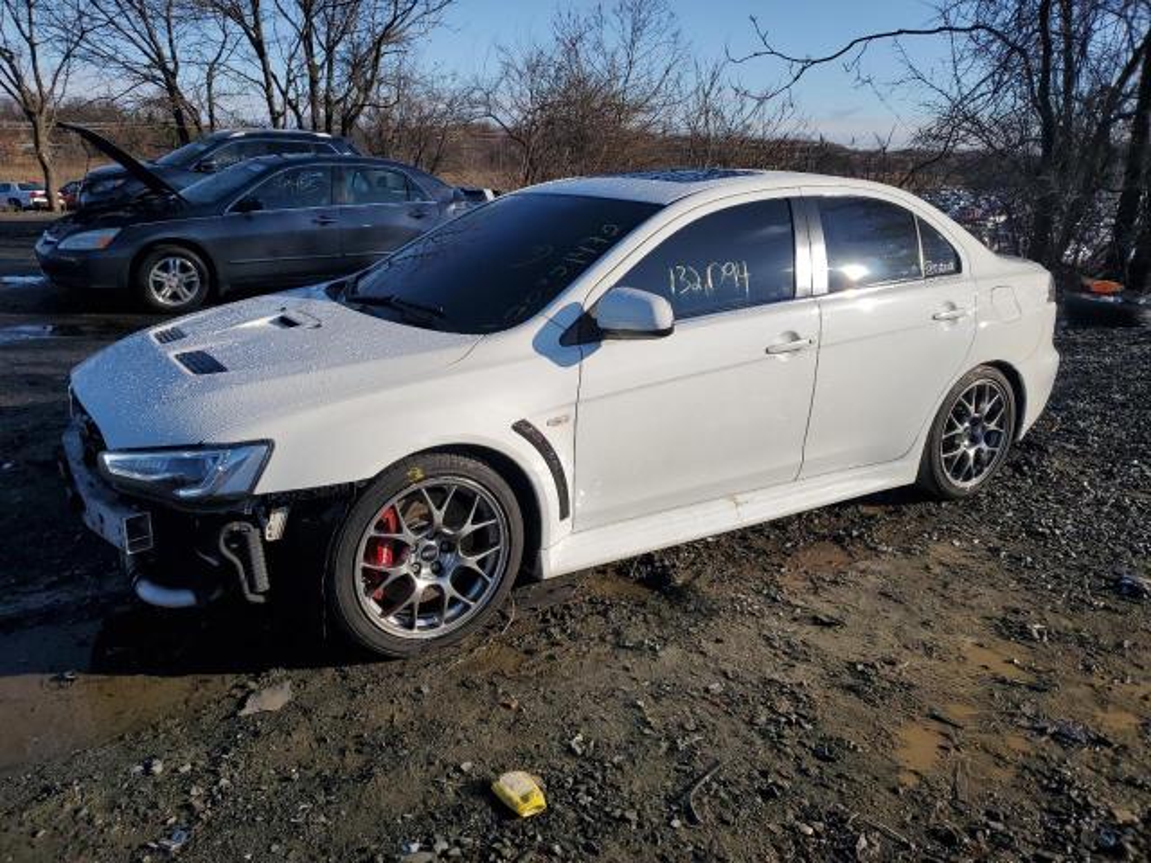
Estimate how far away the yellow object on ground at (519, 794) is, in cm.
261.9
